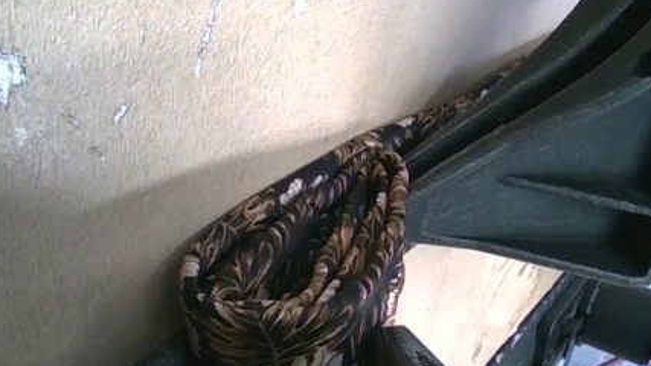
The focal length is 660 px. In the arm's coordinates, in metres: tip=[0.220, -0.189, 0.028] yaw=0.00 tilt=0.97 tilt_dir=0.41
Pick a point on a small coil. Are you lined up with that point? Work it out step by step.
Small coil: at (290, 304)
Spot straight below the gripper: (295, 342)
Offset right in the image: about -0.008 m
Offset up in the image: about 0.016 m
Image right, in the arm's axes = (cos(yaw), sin(yaw)) = (cos(0.00), sin(0.00)) = (1.000, 0.000)
Image up, in the arm's axes = (-sin(yaw), cos(yaw)) = (0.000, 1.000)
Move = offset right * image right + offset up * image up = -0.008 * (1.000, 0.000) + 0.016 * (0.000, 1.000) = (-0.008, 0.016) m
New position = tip + move = (0.220, -0.189) + (-0.008, 0.016) = (0.212, -0.173) m
Length of the move = sqrt((-0.008)^2 + 0.016^2) = 0.018 m
Lined up (within 0.02 m)? 0.018 < 0.02, so yes
